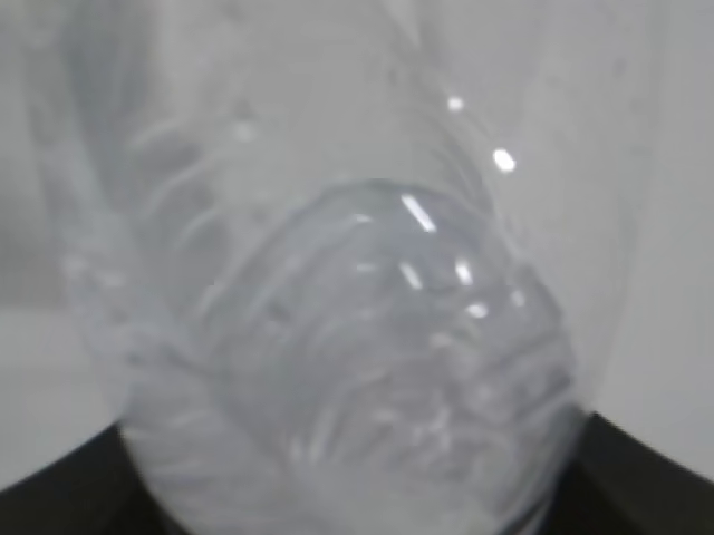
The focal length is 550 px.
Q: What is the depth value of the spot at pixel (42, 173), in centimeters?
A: Looks like 25.1 cm.
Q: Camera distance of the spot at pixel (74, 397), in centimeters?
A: I'd say 23.4 cm.
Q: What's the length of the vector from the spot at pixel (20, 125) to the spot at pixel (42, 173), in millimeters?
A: About 23 mm, straight-line.
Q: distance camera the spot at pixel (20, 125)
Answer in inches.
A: 9.8 in or so.
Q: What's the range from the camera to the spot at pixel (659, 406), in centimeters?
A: Roughly 34.2 cm.
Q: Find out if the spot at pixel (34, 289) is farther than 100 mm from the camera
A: yes
